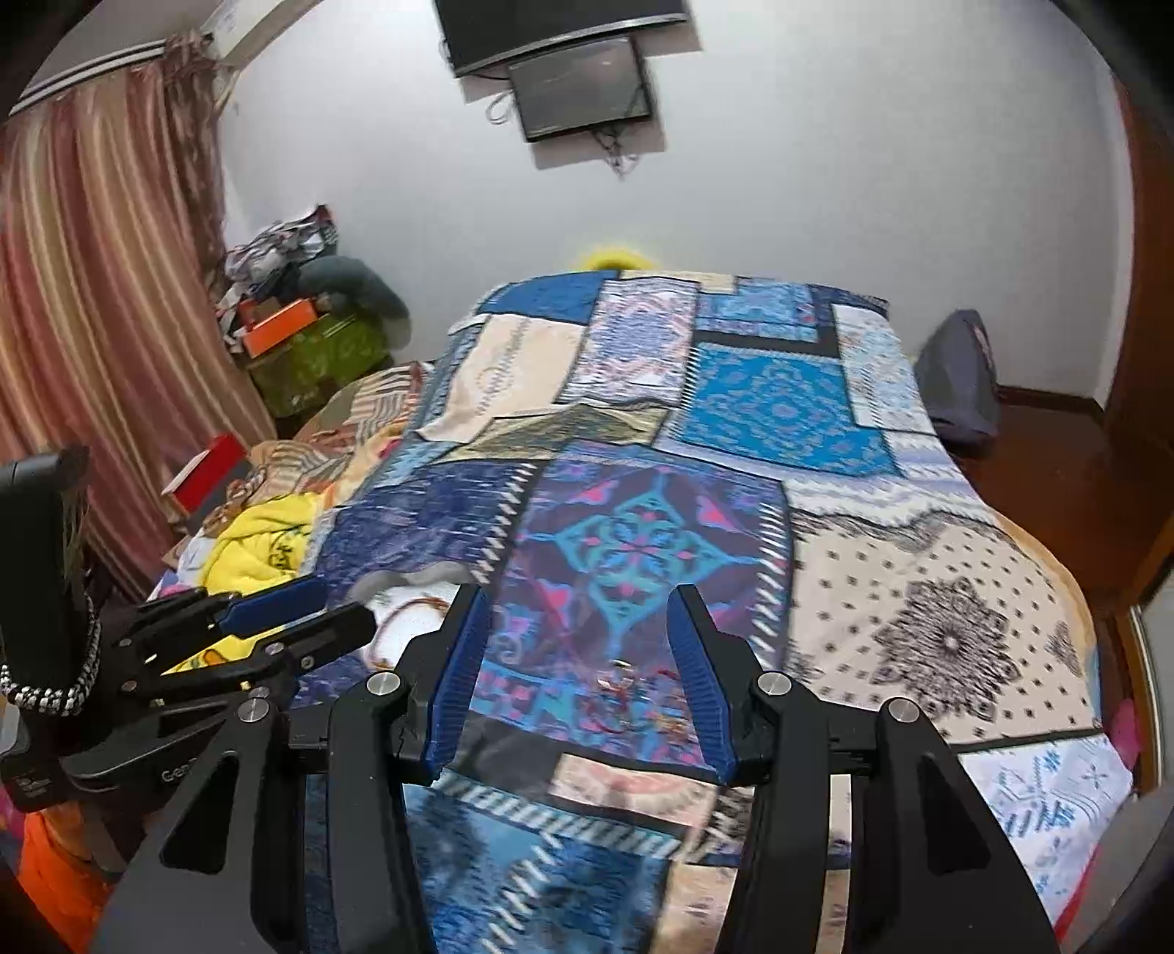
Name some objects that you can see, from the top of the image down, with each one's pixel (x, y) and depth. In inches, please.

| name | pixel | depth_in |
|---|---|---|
| yellow round object | [617, 258] | 52.6 |
| orange box | [272, 331] | 50.1 |
| patchwork bedspread | [591, 447] | 16.0 |
| red box | [188, 489] | 35.9 |

